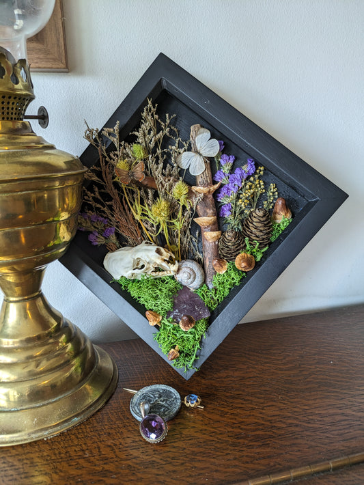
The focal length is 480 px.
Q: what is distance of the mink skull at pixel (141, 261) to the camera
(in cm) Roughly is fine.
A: 42cm
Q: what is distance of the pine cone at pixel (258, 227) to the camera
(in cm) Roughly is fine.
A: 42cm
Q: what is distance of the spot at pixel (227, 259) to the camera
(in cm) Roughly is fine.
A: 43cm
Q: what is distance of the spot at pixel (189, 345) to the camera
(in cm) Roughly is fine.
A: 42cm
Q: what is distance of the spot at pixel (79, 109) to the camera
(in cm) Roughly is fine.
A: 45cm
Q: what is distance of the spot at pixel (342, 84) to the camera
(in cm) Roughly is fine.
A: 51cm
